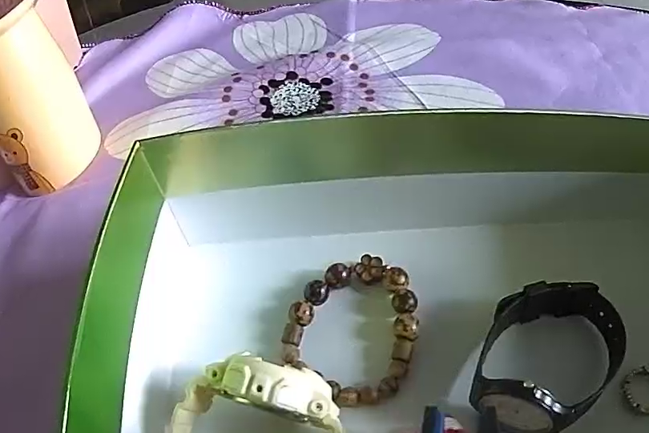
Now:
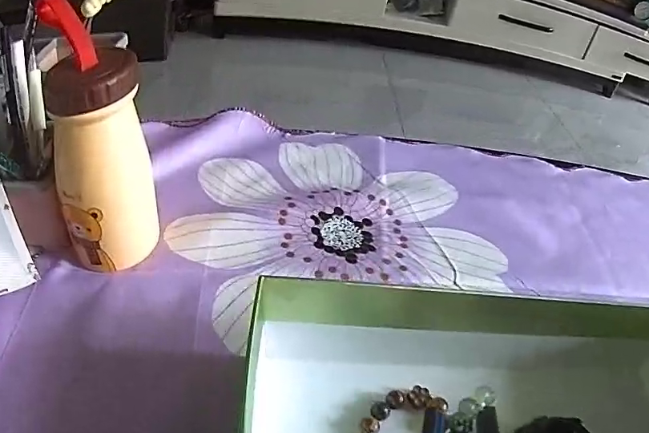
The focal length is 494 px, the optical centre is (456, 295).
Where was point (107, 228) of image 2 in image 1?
[32, 147]
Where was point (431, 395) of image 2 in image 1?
[385, 266]
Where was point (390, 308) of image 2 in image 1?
[302, 152]
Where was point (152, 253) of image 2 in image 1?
[91, 163]
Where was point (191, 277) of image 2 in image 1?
hidden
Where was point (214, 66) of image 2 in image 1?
out of view
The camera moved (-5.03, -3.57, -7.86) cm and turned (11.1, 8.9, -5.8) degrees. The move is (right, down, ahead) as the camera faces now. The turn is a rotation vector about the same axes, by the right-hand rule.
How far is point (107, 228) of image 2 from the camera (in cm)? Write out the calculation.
In image 1: (32, 147)
Lens distortion: too large to triangulate
Depth by eye ≈ 25.3 cm
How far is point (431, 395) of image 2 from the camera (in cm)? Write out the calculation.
In image 1: (385, 266)
Lens distortion: small
With the camera's turn undone = (385, 266) rotated by (-11.1, -8.9, 5.8) degrees = (302, 351)
Parallax in x = 302 - 431 = -129 px
Pixels from centre = 302 - 456 = -154 px
Depth = (focal length × move right - pixels from centre × move ahead) / parallax = (494 × (-5.03) - (-154) × (-7.86)) / (-129) = (-2484.82 - 1210.44) / (-129) = -3695.26 / (-129) = 28.6 cm
